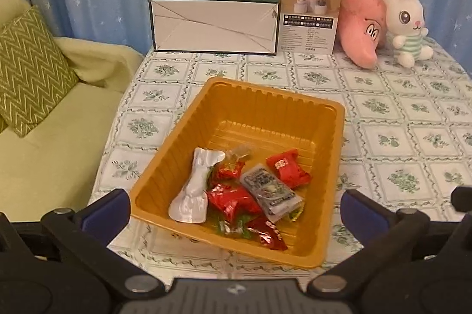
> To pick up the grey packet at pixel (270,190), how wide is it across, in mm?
Roughly 40 mm.
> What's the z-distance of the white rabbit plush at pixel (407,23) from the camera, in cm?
Roughly 62.8 cm.
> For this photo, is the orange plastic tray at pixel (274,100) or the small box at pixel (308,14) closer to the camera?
The orange plastic tray.
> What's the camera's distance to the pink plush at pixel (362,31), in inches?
Roughly 26.3 in.
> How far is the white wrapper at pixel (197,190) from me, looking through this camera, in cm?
Roughly 38.6 cm.
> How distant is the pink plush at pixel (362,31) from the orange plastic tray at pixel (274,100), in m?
Roughly 0.332 m.
